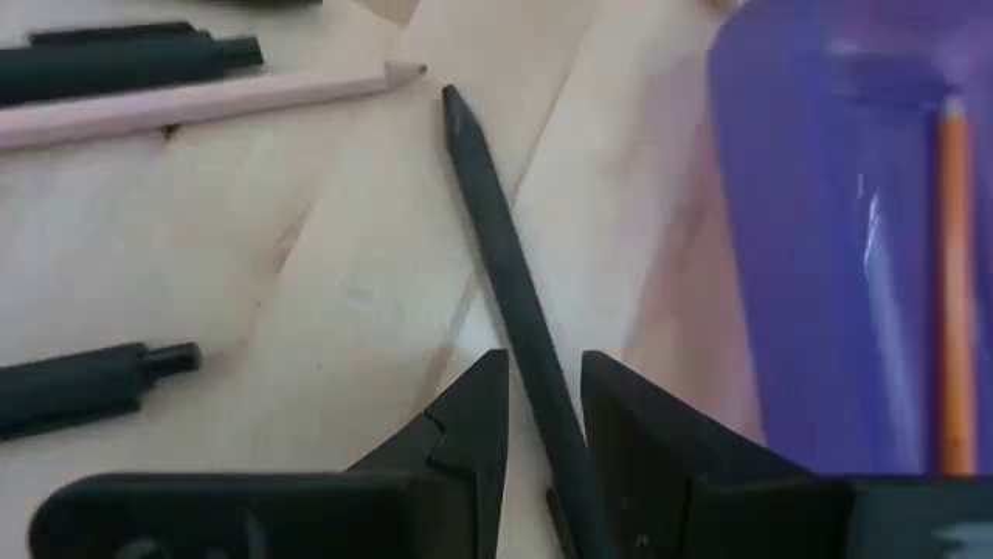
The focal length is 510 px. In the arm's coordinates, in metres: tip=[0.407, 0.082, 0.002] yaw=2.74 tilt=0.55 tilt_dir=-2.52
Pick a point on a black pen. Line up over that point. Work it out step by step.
Black pen: pixel (577, 488)
Where the gripper would land: (519, 364)
Gap right in the image ≈ 0.016 m
Gap up in the image ≈ -0.031 m
Image right, in the arm's axes = (cos(yaw), sin(yaw)) = (cos(2.74), sin(2.74)) = (-0.920, 0.391)
Image up, in the arm's axes = (-sin(yaw), cos(yaw)) = (-0.391, -0.920)
Move = gap right × image right + gap up × image up = 0.016 × (-0.920, 0.391) + (-0.031) × (-0.391, -0.920) = (-0.003, 0.035) m
New position = tip + move = (0.407, 0.082) + (-0.003, 0.035) = (0.404, 0.117) m
Distance to move = √((-0.003)² + 0.035²) = 0.035 m
Lined up to begin with (within 0.02 m)? 0.035 ≥ 0.02, so no
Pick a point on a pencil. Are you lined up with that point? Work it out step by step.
Pencil: pixel (956, 437)
Where the gripper would land: (519, 364)
Gap right in the image ≈ 0.152 m
Gap up in the image ≈ -0.026 m
Image right, in the arm's axes = (cos(yaw), sin(yaw)) = (cos(2.74), sin(2.74)) = (-0.920, 0.391)
Image up, in the arm's axes = (-sin(yaw), cos(yaw)) = (-0.391, -0.920)
Move = gap right × image right + gap up × image up = 0.152 × (-0.920, 0.391) + (-0.026) × (-0.391, -0.920) = (-0.130, 0.083) m
New position = tip + move = (0.407, 0.082) + (-0.130, 0.083) = (0.277, 0.165) m
Distance to move = √((-0.130)² + 0.083²) = 0.154 m
Lined up (within 0.02 m)? 0.154 ≥ 0.02, so no
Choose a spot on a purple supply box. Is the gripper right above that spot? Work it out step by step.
Purple supply box: pixel (849, 107)
Where the gripper would land: (519, 364)
Gap right in the image ≈ 0.120 m
Gap up in the image ≈ 0.084 m
Image right, in the arm's axes = (cos(yaw), sin(yaw)) = (cos(2.74), sin(2.74)) = (-0.920, 0.391)
Image up, in the arm's axes = (-sin(yaw), cos(yaw)) = (-0.391, -0.920)
Move = gap right × image right + gap up × image up = 0.120 × (-0.920, 0.391) + 0.084 × (-0.391, -0.920) = (-0.143, -0.030) m
New position = tip + move = (0.407, 0.082) + (-0.143, -0.030) = (0.264, 0.052) m
Distance to move = √((-0.143)² + (-0.030)²) = 0.146 m
Lined up (within 0.02 m)? 0.146 ≥ 0.02, so no
